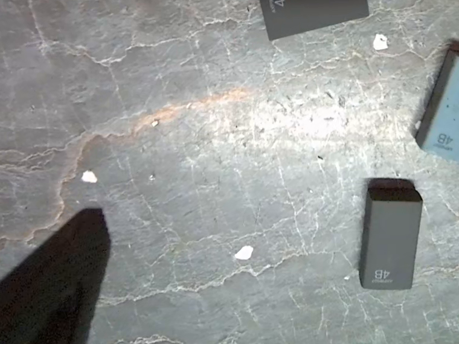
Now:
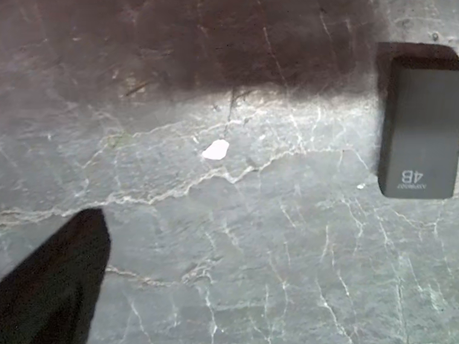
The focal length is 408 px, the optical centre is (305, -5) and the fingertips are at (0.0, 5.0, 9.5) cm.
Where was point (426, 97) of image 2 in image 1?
[390, 218]
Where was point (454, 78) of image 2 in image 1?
[409, 205]
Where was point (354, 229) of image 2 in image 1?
[342, 309]
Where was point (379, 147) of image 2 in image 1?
[360, 250]
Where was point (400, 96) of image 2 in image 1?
[372, 218]
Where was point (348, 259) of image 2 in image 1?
[338, 331]
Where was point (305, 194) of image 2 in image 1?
[307, 284]
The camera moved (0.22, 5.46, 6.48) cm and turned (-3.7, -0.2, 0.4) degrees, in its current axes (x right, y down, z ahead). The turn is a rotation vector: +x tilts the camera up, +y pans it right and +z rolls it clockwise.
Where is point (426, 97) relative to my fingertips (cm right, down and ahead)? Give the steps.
In image 1: (390, 218)
Lens distortion: small, but non-square pixels can throw off triangulation
Estimated depth ≈ 13.0 cm
Right of the camera ≈ 3.9 cm
Down from the camera ≈ 3.1 cm
Offset = (right, down, depth) - fingertips = (3.9, 3.1, 13.0) - (0.0, 5.0, 9.5) = (3.9, -1.9, 3.5) cm
Between the fingers? no
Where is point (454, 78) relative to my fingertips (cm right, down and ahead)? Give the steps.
In image 1: (409, 205)
Lens distortion: small, but non-square pixels can throw off triangulation
Estimated depth ≈ 12.9 cm
Right of the camera = (x - centre x) * depth / focal length = (454 - 305) * 12.9 / 408 = 4.7 cm
Down from the camera = (y - centre y) * depth / focal length = (78 - (-5)) * 12.9 / 408 = 2.6 cm
Offset = (right, down, depth) - fingertips = (4.7, 2.6, 12.9) - (0.0, 5.0, 9.5) = (4.7, -2.4, 3.4) cm
Between the fingers? no
